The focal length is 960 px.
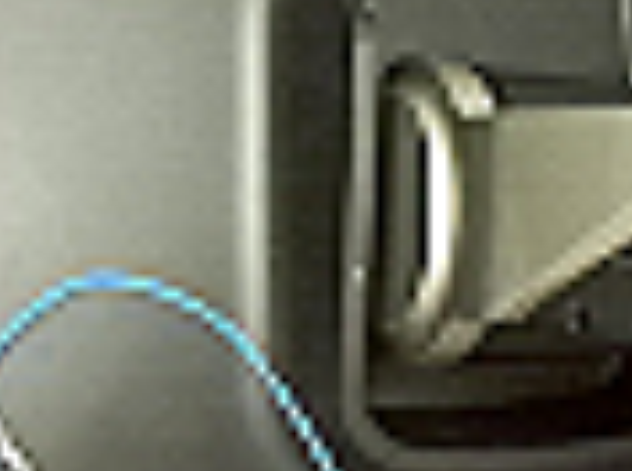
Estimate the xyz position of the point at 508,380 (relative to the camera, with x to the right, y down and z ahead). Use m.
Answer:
(0.102, 0.077, 0.501)

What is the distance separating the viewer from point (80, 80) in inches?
15.91

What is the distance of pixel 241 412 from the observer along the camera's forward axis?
1.356 ft

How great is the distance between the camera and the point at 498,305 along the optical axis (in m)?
0.332

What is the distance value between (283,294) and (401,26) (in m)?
0.163

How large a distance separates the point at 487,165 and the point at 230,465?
171 millimetres

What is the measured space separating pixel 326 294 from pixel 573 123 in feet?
0.461

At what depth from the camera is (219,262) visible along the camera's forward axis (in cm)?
41.5

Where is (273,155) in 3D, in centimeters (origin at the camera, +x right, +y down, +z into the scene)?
(-1.7, -3.4, 41.9)

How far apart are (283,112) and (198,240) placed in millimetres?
65

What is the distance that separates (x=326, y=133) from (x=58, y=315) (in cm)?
12.8

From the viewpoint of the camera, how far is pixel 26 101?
0.396 metres

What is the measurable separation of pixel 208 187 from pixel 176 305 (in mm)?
51

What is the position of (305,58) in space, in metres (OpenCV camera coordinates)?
(-0.004, -0.075, 0.417)

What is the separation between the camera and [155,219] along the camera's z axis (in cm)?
40.8

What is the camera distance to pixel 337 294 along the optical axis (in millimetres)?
400

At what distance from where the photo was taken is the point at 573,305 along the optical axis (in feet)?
1.036

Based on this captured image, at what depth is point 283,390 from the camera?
40.8 centimetres
